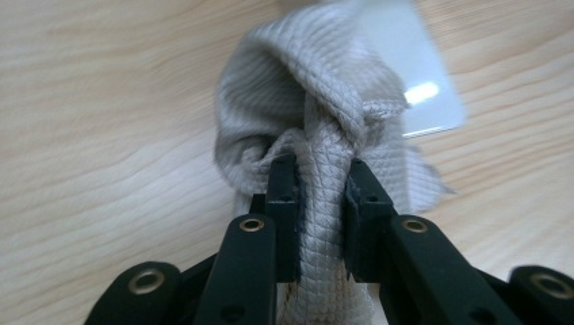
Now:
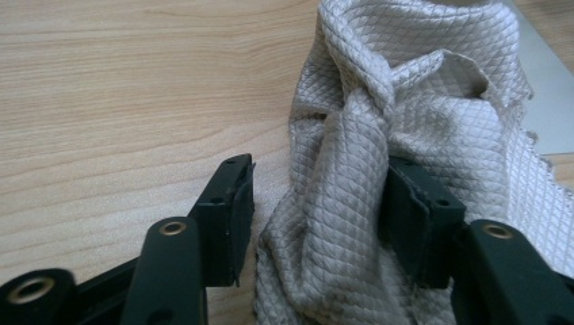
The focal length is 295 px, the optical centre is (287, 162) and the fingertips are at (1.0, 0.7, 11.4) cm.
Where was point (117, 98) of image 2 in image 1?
[38, 132]
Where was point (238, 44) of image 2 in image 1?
[144, 59]
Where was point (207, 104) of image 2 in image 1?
[121, 128]
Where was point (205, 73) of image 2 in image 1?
[115, 96]
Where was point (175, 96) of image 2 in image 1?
[91, 124]
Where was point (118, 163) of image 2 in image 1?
[51, 193]
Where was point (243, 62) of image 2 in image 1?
[149, 80]
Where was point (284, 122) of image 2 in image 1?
[191, 137]
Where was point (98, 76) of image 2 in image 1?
[15, 112]
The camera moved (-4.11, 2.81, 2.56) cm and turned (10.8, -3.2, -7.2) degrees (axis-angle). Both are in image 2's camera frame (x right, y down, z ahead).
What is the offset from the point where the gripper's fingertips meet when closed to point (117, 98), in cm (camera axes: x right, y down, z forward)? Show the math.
Same point in image 1: (38, 132)
Lens distortion: small
Corrected for the turn = (38, 132) rotated by (-10.8, 3.2, 7.2) degrees = (69, 159)
Shift in y = 159 − 98 = 61 px
Pixels from centre = 159 − 162 = -3 px
Depth = (focal length × move down − pixels from centre × move ahead) ÷ shift = (295 × 2.81 − (-3) × 2.56) ÷ 61 = (828.95 − (-7.68)) ÷ 61 = 836.63 ÷ 61 = 13.7 cm
Right of the camera = (x − centre x) × depth ÷ focal length = (117 − 287) × 13.7 ÷ 295 = -7.9 cm
Down from the camera = (y − centre y) × depth ÷ focal length = (98 − 162) × 13.7 ÷ 295 = -3.0 cm
From the fingertips = (right, down, depth) − fingertips = (-7.9, -3.0, 13.7) − (1.0, 0.7, 11.4) = (-8.9, -3.7, 2.3) cm
Would closing now pinch that exact spot? no
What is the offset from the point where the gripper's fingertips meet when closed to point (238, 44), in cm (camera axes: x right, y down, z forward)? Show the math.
Same point in image 1: (144, 59)
Lens distortion: small
Corrected for the turn = (144, 59) rotated by (-10.8, 3.2, 7.2) degrees = (180, 105)
Shift in y = 105 − 44 = 61 px
Pixels from centre = 105 − 162 = -57 px
Depth = (focal length × move down − pixels from centre × move ahead) ÷ shift = (295 × 2.81 − (-57) × 2.56) ÷ 61 = (828.95 − (-145.92)) ÷ 61 = 974.87 ÷ 61 = 16.0 cm
Right of the camera = (x − centre x) × depth ÷ focal length = (238 − 287) × 16.0 ÷ 295 = -2.7 cm
Down from the camera = (y − centre y) × depth ÷ focal length = (44 − 162) × 16.0 ÷ 295 = -6.4 cm
From the fingertips = (right, down, depth) − fingertips = (-2.7, -6.4, 16.0) − (1.0, 0.7, 11.4) = (-3.7, -7.1, 4.6) cm
Would closing now pinch that exact spot? no
